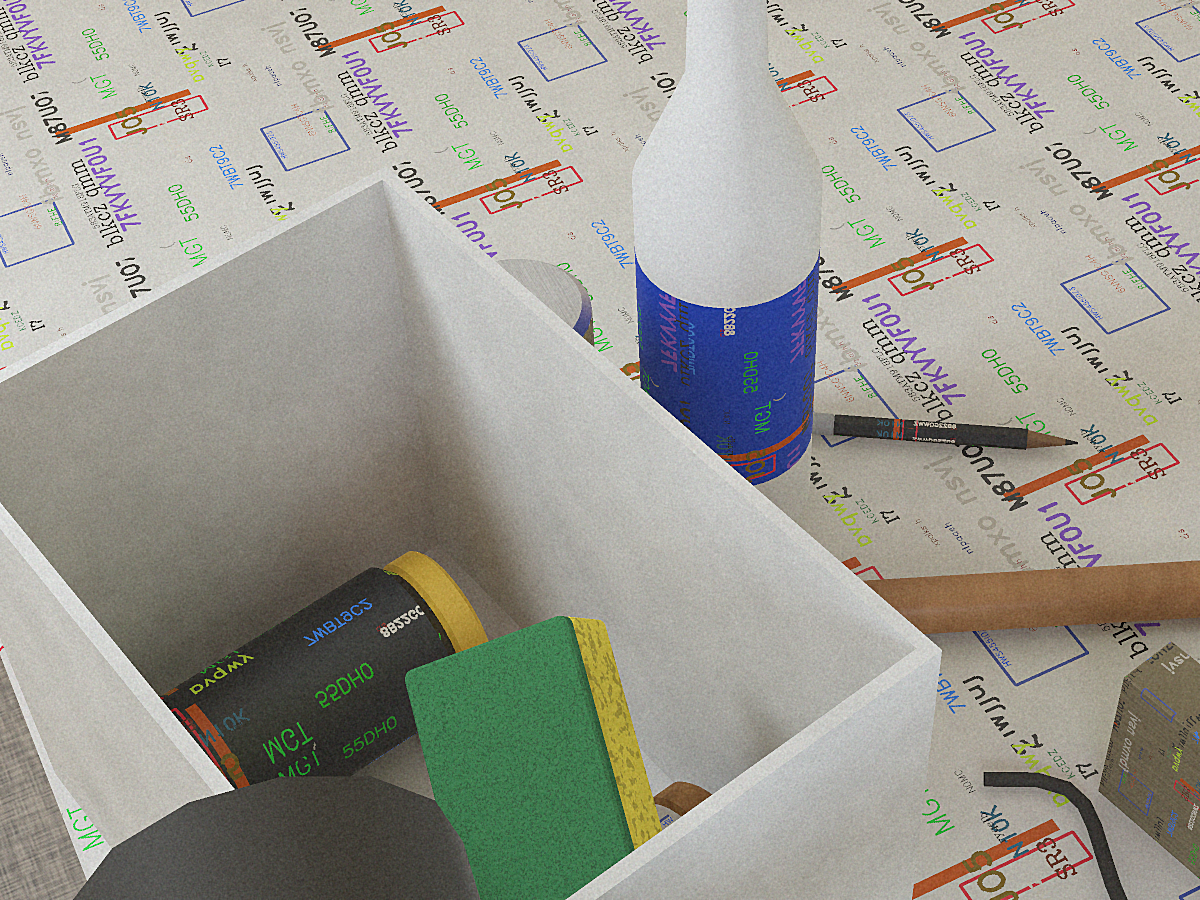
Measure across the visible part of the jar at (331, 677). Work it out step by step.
Real size ≈ 6.7 cm
Edges: (293, 614), (379, 756)
Size in pixels = √((379 − 293)² + (756 − 614)²) = 166 px
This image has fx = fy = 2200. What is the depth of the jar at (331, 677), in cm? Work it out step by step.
Depth = focal length × real size / size in pixels = 2200 × 6.7 / 166 = 88.8 cm
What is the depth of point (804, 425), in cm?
95.6
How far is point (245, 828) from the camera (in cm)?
37.4
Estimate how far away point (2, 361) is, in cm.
108.7
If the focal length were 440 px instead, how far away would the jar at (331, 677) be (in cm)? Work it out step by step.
Depth = focal length × real size / size in pixels = 440 × 6.7 / 166 = 17.8 cm
